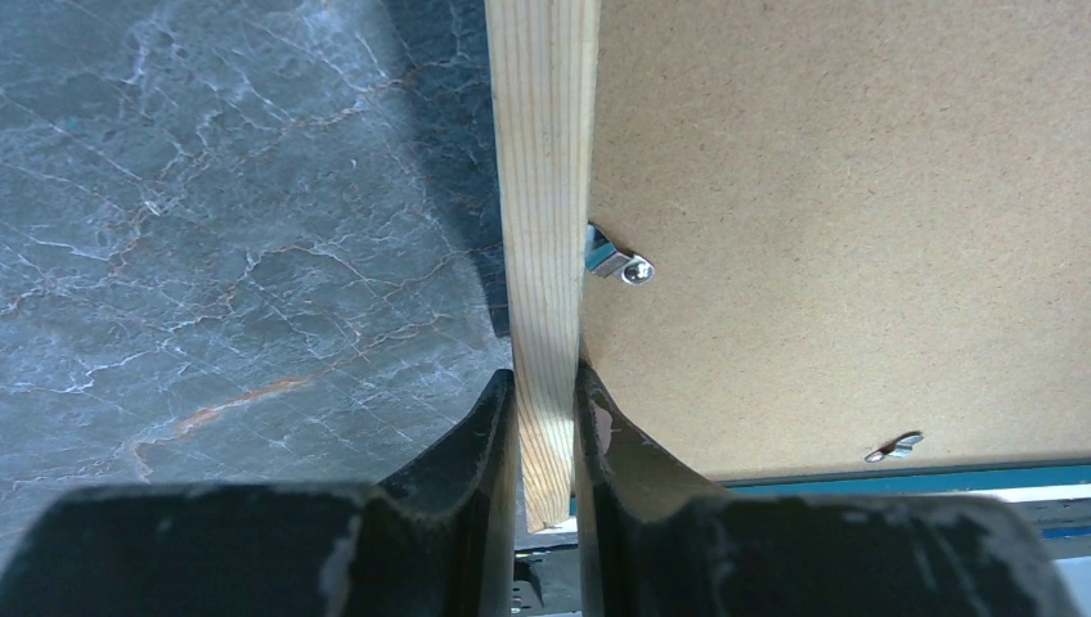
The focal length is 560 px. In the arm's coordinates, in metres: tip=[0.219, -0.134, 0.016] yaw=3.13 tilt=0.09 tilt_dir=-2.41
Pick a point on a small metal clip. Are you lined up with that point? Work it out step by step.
Small metal clip: pixel (899, 446)
Spot straight below the gripper: (547, 379)
Error right in the picture ~ 0.127 m
Error up in the picture ~ -0.058 m
Picture right, in the arm's axes = (cos(yaw), sin(yaw)) = (cos(3.13), sin(3.13)) = (-1.000, 0.012)
Picture up, in the arm's axes = (-sin(yaw), cos(yaw)) = (-0.012, -1.000)
Move = error right * picture right + error up * picture up = 0.127 * (-1.000, 0.012) + (-0.058) * (-0.012, -1.000) = (-0.126, 0.060) m
Target = tip + move = (0.219, -0.134) + (-0.126, 0.060) = (0.093, -0.074) m
Distance to move = sqrt((-0.126)**2 + 0.060**2) = 0.140 m
Lined up (within 0.02 m)? 0.140 >= 0.02, so no
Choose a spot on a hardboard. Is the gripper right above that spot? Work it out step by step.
Hardboard: pixel (843, 154)
Spot straight below the gripper: (547, 379)
Error right in the picture ~ 0.058 m
Error up in the picture ~ 0.065 m
Picture right, in the arm's axes = (cos(yaw), sin(yaw)) = (cos(3.13), sin(3.13)) = (-1.000, 0.012)
Picture up, in the arm's axes = (-sin(yaw), cos(yaw)) = (-0.012, -1.000)
Move = error right * picture right + error up * picture up = 0.058 * (-1.000, 0.012) + 0.065 * (-0.012, -1.000) = (-0.059, -0.064) m
Target = tip + move = (0.219, -0.134) + (-0.059, -0.064) = (0.160, -0.198) m
Distance to move = sqrt((-0.059)**2 + (-0.064)**2) = 0.087 m
Lined up (within 0.02 m)? 0.087 >= 0.02, so no
